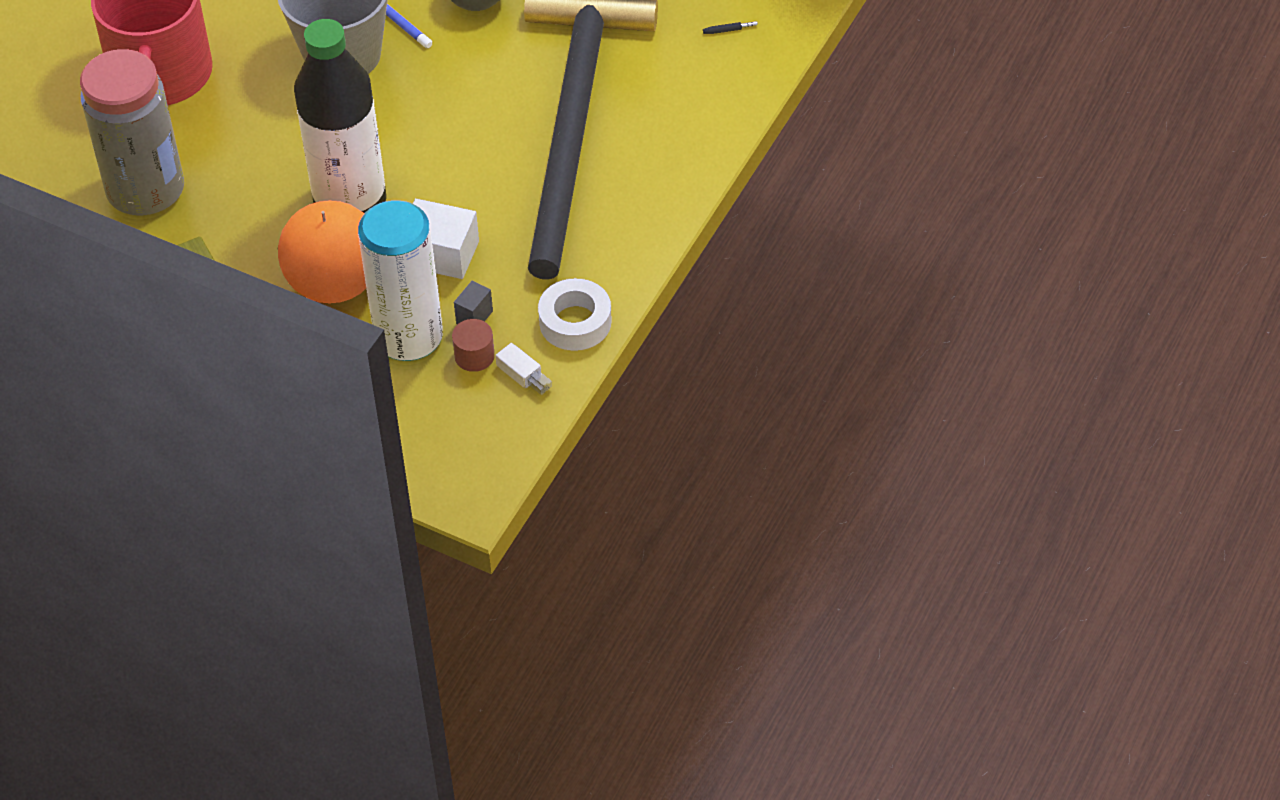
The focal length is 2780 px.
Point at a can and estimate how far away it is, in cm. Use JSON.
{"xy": [401, 278], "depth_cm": 205.1}
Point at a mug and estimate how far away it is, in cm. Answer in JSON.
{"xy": [166, 43], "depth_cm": 224.8}
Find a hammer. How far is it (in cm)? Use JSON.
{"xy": [574, 109], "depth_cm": 225.5}
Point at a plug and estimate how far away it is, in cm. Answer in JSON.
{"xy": [727, 27], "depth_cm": 233.4}
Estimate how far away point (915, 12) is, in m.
3.207
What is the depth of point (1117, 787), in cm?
259.3
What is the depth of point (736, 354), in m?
2.911
